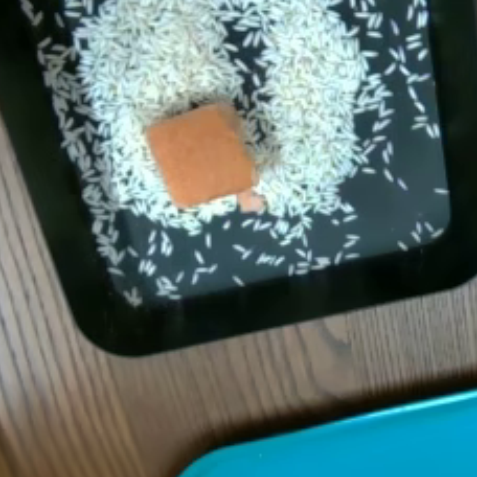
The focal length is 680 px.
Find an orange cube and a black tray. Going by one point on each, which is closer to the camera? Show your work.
Orange cube: pixel (199, 149), depth ≈ 28.0 cm
Black tray: pixel (157, 327), depth ≈ 32.5 cm
Compare the depths: 28.0 < 32.5
Closer: orange cube
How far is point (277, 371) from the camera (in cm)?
35.0
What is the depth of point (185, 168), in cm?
28.2
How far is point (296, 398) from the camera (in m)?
0.357
